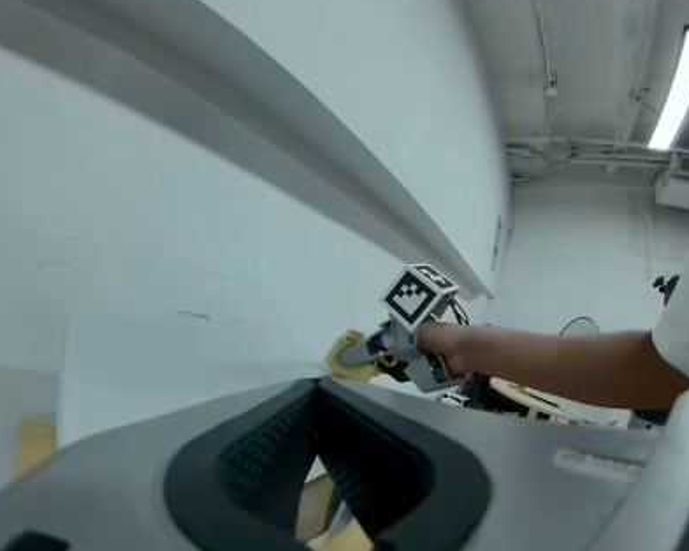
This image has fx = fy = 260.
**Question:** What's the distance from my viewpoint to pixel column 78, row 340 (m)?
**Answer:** About 0.330 meters from the camera.

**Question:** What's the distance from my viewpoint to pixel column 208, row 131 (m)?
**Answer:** About 0.465 meters from the camera.

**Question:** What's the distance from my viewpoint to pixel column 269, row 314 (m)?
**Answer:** About 0.684 meters from the camera.

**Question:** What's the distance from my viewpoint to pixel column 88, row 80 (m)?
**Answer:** About 0.259 meters from the camera.

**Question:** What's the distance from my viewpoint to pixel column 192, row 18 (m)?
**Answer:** About 0.284 meters from the camera.

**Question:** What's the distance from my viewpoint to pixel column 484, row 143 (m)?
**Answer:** About 1.616 meters from the camera.

